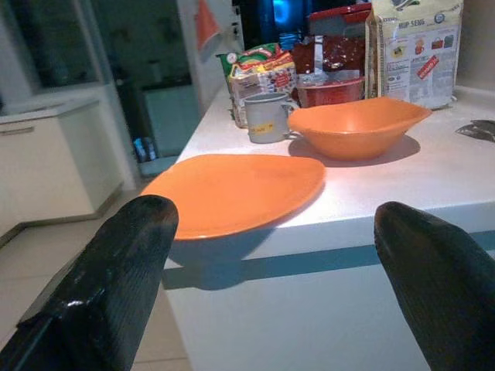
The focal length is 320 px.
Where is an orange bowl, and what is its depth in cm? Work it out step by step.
Location: (337, 138)
Endpoints: (306, 137), (419, 122)
Apparent size = √((419 - 306)² + (137 - 122)²) = 114 px
Physical size ≈ 13.5 cm
Depth = focal length · physical size / apparent size = 320 · 13.5 / 114 = 37.9 cm
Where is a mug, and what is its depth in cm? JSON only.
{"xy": [268, 110], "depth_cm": 54.4}
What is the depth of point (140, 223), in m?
0.077
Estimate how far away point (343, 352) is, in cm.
41.2
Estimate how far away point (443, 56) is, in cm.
56.0
